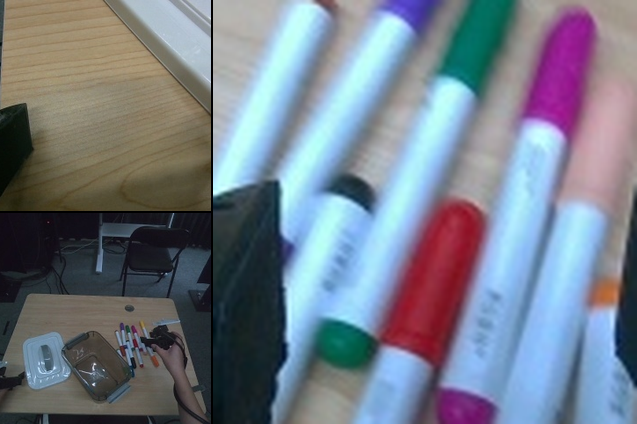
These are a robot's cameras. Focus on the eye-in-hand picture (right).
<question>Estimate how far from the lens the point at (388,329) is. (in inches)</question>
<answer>8.1 inches</answer>
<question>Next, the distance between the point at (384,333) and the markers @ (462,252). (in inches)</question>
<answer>1.2 inches</answer>
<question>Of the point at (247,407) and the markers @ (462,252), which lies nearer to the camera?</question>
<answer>the point at (247,407)</answer>
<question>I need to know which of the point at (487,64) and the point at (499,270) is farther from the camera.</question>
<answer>the point at (487,64)</answer>
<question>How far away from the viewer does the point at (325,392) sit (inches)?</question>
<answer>8.4 inches</answer>
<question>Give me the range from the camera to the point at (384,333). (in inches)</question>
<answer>8.1 inches</answer>
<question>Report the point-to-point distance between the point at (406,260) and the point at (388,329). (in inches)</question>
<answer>0.8 inches</answer>
